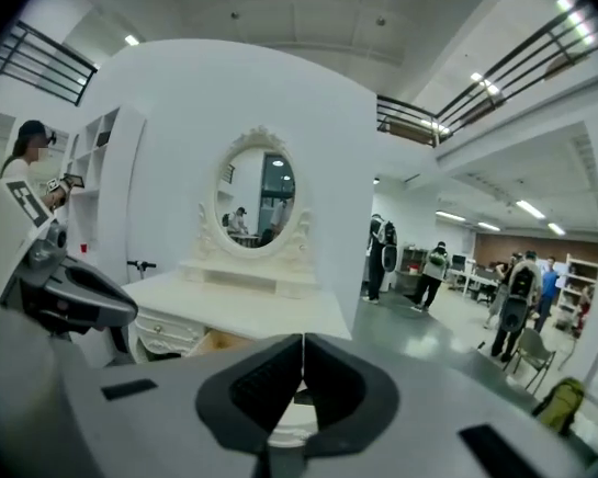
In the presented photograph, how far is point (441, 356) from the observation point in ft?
3.925

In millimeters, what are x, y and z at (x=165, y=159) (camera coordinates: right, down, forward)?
(-854, -519, 853)

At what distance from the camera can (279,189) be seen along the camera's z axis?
87.3 cm

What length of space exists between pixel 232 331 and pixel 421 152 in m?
3.375

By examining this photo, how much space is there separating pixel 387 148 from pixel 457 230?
138.00 inches

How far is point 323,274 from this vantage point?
2.845 ft

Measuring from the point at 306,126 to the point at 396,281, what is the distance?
12.342 feet

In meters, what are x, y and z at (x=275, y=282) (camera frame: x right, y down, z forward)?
(-0.116, 0.216, 0.806)

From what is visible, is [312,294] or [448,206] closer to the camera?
[312,294]

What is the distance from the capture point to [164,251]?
0.894 m

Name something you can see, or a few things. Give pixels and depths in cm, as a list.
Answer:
- table [245, 296]: 68.4 cm

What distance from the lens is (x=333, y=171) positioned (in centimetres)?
84.3

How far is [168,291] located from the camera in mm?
598

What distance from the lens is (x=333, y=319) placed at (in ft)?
1.839

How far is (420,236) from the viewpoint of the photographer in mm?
3436

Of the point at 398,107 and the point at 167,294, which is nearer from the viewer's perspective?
the point at 167,294

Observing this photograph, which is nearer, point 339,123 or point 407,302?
point 339,123

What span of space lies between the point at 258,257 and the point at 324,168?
1.904 ft
